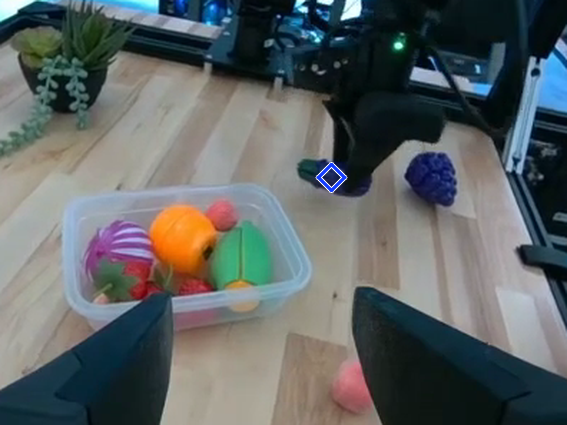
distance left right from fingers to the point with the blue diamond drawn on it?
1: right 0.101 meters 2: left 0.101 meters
1
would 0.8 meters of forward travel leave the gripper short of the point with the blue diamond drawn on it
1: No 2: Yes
1
